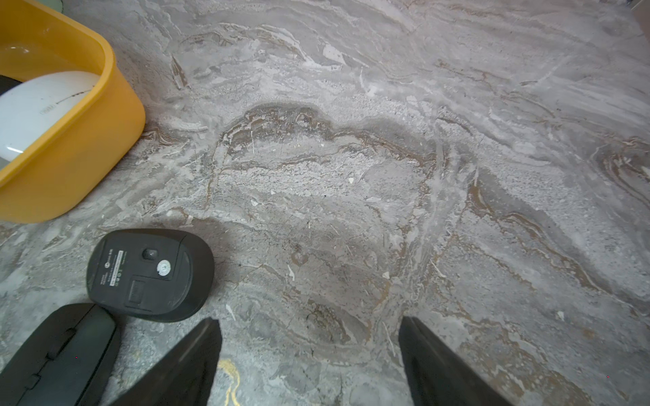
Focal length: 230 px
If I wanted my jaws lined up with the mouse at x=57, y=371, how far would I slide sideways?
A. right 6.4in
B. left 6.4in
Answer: B. left 6.4in
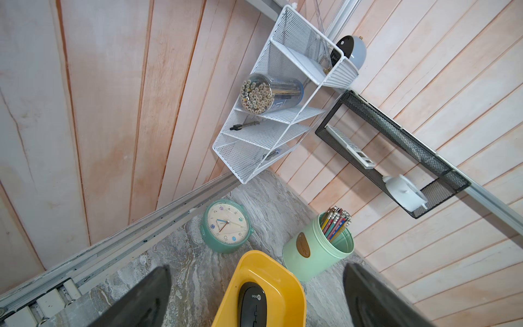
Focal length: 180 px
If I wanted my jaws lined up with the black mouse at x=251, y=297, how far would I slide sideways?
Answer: Left 0.4in.
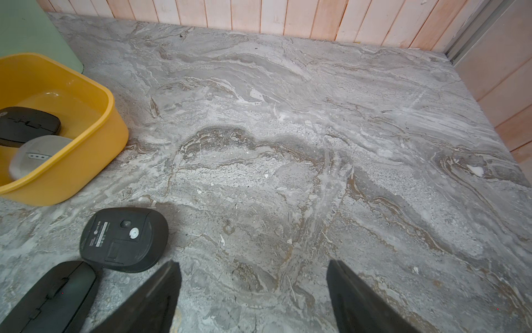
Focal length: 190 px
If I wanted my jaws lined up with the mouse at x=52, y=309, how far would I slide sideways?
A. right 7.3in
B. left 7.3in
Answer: B. left 7.3in
